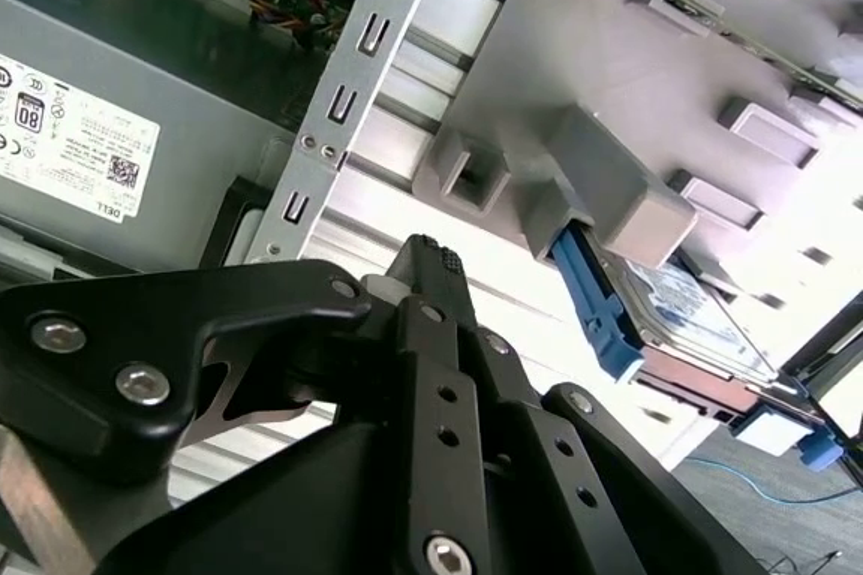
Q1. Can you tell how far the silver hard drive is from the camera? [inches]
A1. about 11.1 inches

